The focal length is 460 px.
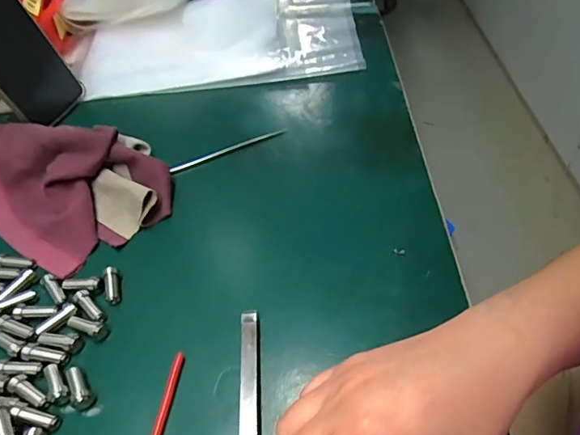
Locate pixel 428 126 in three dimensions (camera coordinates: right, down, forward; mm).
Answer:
(530, -345, 1743)

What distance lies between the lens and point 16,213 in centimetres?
40.2

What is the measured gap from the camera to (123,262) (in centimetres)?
36.0

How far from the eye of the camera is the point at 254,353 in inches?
11.05

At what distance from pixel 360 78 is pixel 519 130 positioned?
1.431 meters

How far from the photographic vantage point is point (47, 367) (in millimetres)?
297

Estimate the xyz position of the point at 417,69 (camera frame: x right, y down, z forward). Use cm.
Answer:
(49.0, -56.2, 176.8)

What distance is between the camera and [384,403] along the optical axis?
18.7 centimetres

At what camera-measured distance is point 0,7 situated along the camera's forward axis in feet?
1.534

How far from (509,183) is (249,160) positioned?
4.900 feet

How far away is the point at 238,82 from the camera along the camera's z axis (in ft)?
1.617

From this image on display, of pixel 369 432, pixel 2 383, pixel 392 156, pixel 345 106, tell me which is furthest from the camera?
pixel 345 106

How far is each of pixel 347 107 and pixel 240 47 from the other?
14.5 centimetres

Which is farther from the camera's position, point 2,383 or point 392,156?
point 392,156

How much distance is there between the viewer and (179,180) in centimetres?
40.8

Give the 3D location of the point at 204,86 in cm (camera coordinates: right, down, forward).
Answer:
(-8.4, -13.1, 49.4)

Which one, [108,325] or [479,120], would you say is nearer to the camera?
[108,325]

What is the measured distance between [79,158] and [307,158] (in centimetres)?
18.4

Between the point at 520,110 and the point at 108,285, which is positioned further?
the point at 520,110

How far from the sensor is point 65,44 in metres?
0.580

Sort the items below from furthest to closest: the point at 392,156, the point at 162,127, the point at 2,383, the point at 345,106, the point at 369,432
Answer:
the point at 162,127 → the point at 345,106 → the point at 392,156 → the point at 2,383 → the point at 369,432

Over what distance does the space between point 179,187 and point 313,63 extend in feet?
0.723

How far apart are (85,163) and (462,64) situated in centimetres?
180.3
